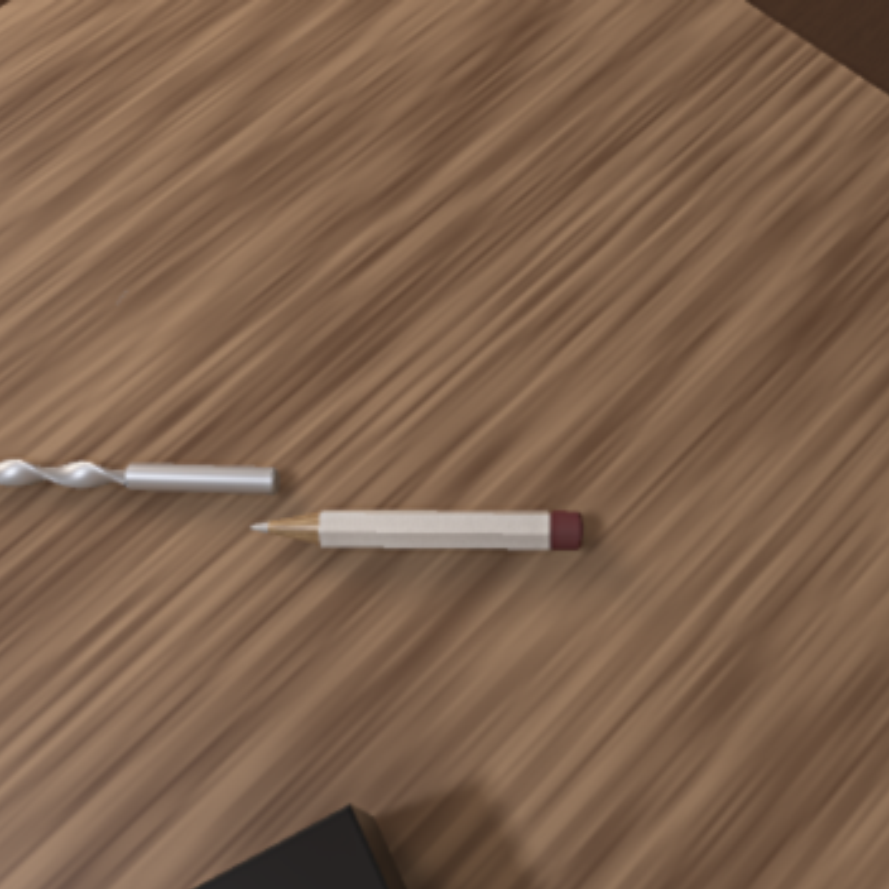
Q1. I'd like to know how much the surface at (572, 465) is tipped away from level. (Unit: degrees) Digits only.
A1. 0

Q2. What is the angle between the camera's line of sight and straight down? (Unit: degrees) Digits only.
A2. 25

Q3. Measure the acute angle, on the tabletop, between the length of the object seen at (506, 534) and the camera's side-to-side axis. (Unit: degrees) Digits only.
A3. 2

